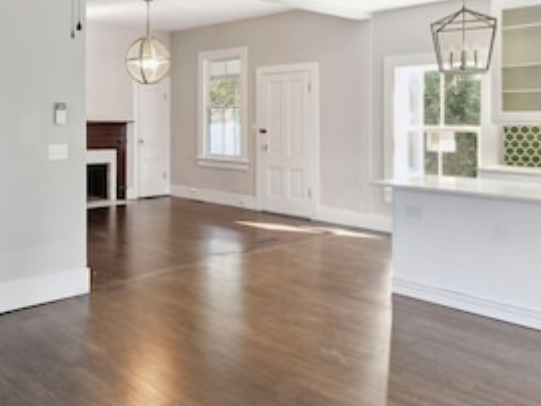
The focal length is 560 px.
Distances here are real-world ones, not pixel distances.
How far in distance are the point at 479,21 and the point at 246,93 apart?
4177mm

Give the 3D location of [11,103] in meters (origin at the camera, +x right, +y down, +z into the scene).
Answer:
(-1.82, -0.68, 3.63)

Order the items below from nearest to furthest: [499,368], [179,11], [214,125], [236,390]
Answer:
[236,390] → [499,368] → [179,11] → [214,125]

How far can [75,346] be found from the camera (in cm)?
337

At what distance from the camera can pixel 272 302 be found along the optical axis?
4.46m

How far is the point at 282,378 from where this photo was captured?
3.24 metres

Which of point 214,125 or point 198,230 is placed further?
point 214,125

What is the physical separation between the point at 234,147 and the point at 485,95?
3653 millimetres

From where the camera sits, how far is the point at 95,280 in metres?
4.64

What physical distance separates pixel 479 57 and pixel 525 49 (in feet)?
5.53

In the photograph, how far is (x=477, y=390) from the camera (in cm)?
336

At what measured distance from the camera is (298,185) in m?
8.09

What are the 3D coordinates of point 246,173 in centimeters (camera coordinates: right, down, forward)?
(-42, -46, 867)

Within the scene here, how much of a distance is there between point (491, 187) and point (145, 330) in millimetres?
2729

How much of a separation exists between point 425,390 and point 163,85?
7.18 m

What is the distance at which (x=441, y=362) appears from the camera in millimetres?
3685

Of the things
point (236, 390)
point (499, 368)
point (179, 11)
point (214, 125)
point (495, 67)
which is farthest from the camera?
point (214, 125)

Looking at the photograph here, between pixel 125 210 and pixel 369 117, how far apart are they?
3562mm

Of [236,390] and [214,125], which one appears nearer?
[236,390]

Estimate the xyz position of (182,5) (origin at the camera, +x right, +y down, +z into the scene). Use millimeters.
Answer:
(-1129, -2549, 6959)

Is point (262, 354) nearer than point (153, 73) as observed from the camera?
Yes

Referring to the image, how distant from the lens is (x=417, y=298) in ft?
15.9

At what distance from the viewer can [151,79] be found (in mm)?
7023
